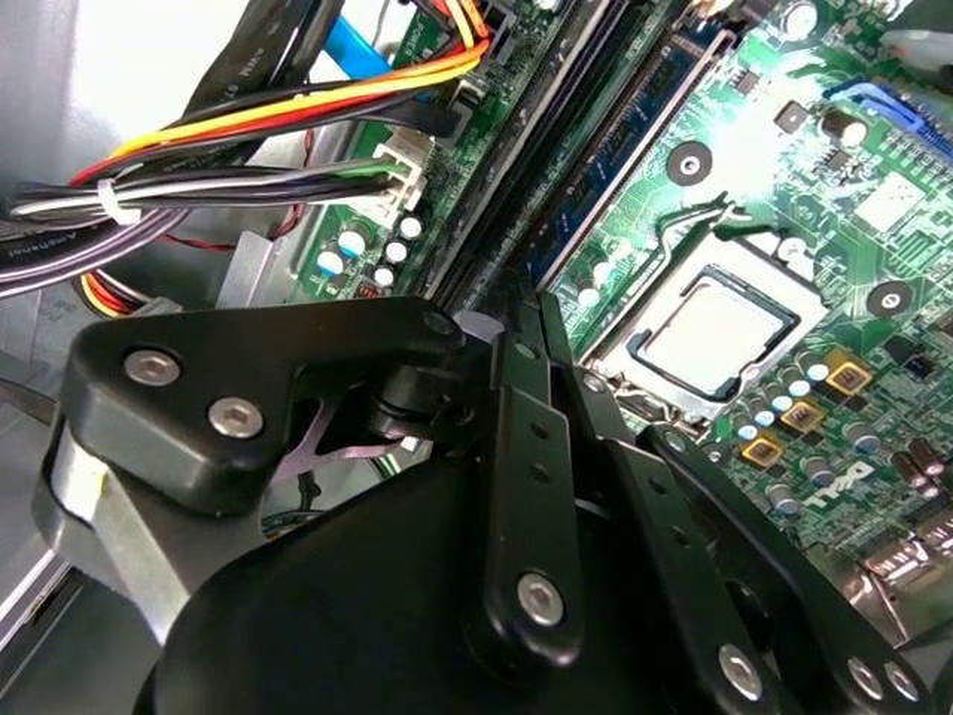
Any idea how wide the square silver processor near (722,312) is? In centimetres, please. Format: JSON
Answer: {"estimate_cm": 5.6}
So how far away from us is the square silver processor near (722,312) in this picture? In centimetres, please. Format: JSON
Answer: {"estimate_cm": 17.3}
